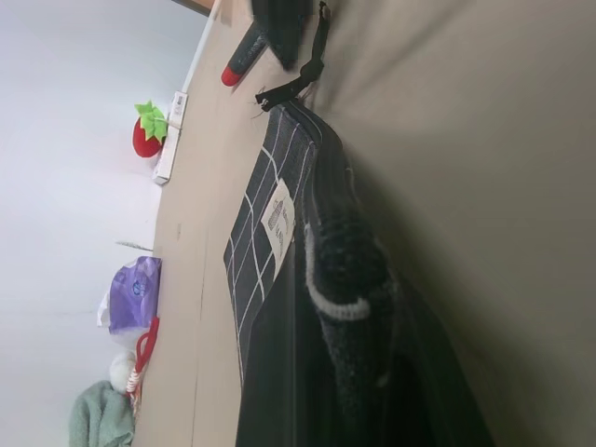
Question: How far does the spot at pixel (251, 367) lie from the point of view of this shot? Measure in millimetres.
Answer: About 63 millimetres.

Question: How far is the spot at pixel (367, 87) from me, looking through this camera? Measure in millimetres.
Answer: About 164 millimetres.

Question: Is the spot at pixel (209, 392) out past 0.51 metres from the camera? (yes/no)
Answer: No.

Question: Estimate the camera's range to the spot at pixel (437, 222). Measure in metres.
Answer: About 0.108 metres.

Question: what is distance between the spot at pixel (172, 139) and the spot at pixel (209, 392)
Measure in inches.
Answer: About 22.1 inches.

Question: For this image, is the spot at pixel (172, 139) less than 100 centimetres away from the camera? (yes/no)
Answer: Yes.

